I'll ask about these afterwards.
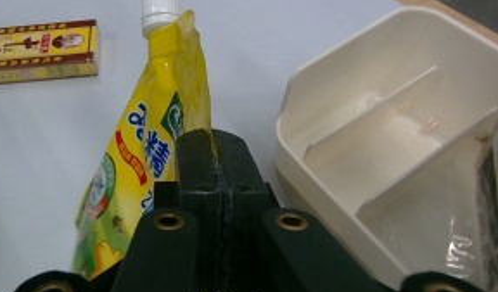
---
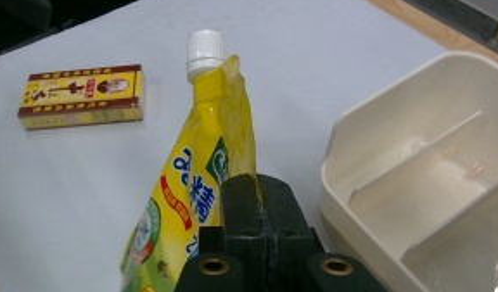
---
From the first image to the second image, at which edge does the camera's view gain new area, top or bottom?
top
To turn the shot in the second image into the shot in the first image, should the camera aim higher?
no
